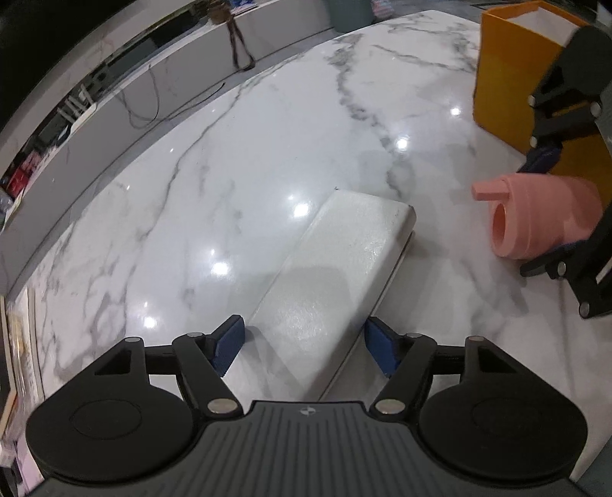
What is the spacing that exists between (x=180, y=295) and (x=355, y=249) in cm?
14.9

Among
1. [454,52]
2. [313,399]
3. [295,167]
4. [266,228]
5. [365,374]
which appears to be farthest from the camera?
[454,52]

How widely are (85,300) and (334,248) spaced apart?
0.29 m

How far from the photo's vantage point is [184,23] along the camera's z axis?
1.11 meters

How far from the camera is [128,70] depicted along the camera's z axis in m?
1.11

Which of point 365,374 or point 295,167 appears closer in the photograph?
point 365,374

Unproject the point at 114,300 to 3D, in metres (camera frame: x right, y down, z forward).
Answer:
(-0.195, 0.046, 0.240)

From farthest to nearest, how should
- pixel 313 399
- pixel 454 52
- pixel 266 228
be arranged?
pixel 454 52 > pixel 266 228 > pixel 313 399

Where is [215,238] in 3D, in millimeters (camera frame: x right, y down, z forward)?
(-78, -14, 235)

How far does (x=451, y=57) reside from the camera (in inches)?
11.11

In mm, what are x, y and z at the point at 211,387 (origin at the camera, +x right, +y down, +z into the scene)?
(-26, 36, 68)

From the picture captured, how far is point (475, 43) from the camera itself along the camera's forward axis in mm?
293

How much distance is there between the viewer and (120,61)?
1.06m

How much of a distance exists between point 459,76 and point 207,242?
13.30 inches

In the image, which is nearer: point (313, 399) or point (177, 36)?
point (313, 399)

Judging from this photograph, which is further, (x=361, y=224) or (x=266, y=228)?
(x=266, y=228)

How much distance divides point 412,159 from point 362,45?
0.874ft

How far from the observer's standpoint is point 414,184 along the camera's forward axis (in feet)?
0.68

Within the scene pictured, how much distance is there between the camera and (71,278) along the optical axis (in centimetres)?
28.2

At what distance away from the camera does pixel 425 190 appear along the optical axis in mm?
202

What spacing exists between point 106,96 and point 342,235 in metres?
1.60

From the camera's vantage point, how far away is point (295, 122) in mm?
279

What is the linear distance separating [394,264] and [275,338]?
0.08 metres
